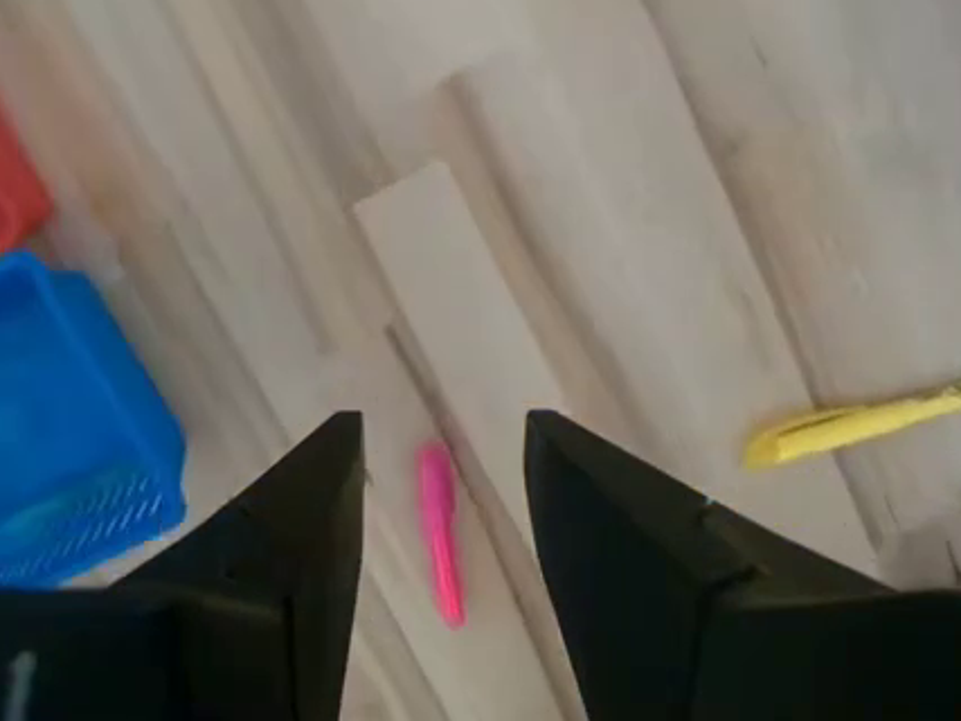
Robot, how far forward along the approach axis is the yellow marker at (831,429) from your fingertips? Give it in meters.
I'd say 0.170 meters.
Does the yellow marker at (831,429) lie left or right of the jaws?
Pretty sure it's right.
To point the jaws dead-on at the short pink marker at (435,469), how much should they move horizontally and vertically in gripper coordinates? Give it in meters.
You'd move 0.011 meters to the right and 0.113 meters down.
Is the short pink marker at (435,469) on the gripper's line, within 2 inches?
No.
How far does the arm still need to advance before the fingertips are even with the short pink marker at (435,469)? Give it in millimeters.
Roughly 179 millimeters ahead of the tips.
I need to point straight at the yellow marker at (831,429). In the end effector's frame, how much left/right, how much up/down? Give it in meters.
The alignment correction needed for the yellow marker at (831,429) in gripper coordinates is 0.174 meters to the right and 0.088 meters down.
